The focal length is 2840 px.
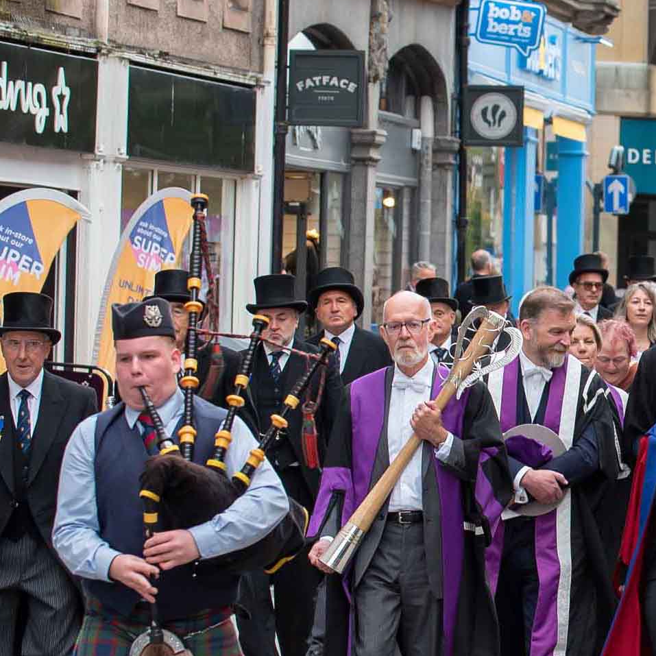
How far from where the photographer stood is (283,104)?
2858 centimetres

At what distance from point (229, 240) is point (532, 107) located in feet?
37.6

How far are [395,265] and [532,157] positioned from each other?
6974 mm

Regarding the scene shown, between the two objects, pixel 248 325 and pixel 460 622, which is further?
pixel 248 325

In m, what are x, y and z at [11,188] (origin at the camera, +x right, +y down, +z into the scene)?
(-2.61, -1.15, 23.43)

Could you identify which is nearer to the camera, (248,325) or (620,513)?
(620,513)

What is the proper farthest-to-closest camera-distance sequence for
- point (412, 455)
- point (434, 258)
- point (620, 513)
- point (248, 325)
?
point (434, 258) → point (248, 325) → point (620, 513) → point (412, 455)

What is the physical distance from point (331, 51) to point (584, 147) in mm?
16812

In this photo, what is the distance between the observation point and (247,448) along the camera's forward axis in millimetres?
8179

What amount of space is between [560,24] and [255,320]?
2749cm

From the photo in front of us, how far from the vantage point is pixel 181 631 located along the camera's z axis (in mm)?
8076

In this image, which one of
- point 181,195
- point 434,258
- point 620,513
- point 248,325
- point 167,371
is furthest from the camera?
point 434,258

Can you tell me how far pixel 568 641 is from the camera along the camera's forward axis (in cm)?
1169

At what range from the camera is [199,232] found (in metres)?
13.6

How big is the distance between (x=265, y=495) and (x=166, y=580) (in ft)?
1.21

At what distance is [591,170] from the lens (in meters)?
55.3

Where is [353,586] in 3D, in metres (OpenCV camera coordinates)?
(0.09, 0.95, 10.40)

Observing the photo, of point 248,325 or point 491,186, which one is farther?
point 491,186

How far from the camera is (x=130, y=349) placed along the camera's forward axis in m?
8.03

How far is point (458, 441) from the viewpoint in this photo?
10469mm

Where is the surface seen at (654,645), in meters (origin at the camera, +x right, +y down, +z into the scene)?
(1.25, 1.22, 10.91)

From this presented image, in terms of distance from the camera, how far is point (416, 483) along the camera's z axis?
1042 cm

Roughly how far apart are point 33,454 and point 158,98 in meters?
14.9
